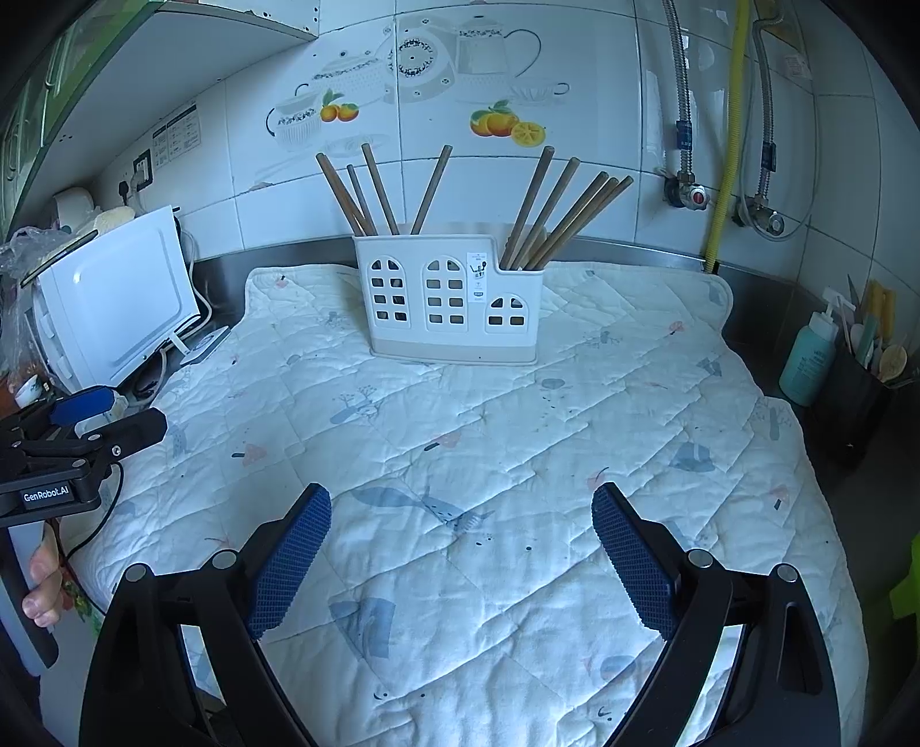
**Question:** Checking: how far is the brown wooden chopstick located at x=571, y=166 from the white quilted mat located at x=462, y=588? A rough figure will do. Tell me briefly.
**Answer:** Roughly 301 mm.

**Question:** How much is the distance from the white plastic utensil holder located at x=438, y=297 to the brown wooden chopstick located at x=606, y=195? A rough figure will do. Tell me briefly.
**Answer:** It's about 191 mm.

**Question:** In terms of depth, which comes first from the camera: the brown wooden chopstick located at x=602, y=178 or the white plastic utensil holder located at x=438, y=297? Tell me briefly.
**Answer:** It's the brown wooden chopstick.

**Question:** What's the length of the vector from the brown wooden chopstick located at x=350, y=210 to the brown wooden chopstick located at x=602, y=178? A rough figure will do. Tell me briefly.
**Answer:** Roughly 233 mm.

